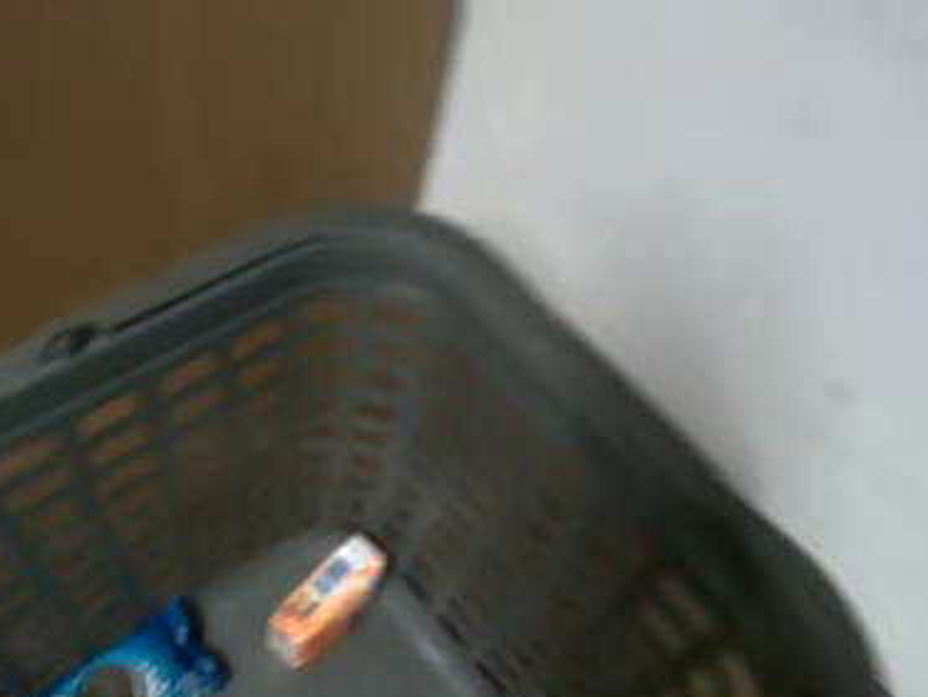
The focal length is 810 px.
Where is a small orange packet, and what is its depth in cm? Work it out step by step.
Location: (328, 599)
Edges: (275, 654), (380, 549)
Size in the image = √((380 - 275)² + (654 - 549)²) = 148 px
Actual size ≈ 9.0 cm
Depth = focal length · actual size / size in the image = 810 · 9.0 / 148 = 49.3 cm
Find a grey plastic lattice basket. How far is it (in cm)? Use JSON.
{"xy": [413, 313], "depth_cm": 38.1}
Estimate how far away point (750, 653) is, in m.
0.310
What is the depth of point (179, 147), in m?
0.480
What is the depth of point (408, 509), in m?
0.468
